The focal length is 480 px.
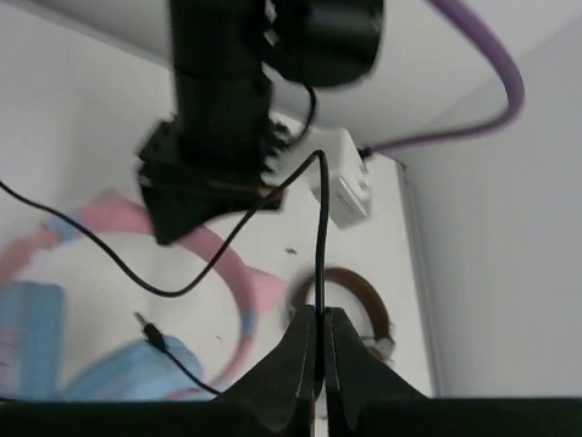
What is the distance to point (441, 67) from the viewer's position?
81.1cm

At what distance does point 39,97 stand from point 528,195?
66.0cm

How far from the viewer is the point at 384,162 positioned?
865mm

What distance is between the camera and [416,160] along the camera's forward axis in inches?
36.76

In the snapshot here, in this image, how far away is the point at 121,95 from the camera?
59.7 centimetres

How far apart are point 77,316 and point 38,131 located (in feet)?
0.657

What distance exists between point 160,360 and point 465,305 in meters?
0.598

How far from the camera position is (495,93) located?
2.670 ft

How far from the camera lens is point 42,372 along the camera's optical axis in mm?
263

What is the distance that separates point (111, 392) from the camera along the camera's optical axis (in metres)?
0.256

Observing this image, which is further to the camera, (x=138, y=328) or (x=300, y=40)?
(x=138, y=328)

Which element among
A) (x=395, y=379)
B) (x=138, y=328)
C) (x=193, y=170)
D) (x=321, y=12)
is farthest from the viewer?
(x=138, y=328)

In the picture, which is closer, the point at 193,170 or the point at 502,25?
the point at 193,170

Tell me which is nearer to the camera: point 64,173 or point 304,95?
point 64,173

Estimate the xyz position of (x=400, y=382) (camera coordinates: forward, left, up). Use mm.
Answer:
(85, -20, -30)

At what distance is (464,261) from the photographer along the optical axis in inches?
30.59

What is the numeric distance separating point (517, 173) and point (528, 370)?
302mm

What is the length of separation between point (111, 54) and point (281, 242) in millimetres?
312

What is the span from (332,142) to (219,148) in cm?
7.7

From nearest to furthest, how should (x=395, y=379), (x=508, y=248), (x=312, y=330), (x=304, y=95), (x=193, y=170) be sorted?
(x=395, y=379) < (x=312, y=330) < (x=193, y=170) < (x=508, y=248) < (x=304, y=95)

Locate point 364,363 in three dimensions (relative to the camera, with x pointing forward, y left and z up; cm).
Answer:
(9.4, -1.5, -2.9)

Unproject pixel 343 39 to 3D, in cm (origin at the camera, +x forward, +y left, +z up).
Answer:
(26.4, -2.9, 9.7)

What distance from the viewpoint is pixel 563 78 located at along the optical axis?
0.712 metres
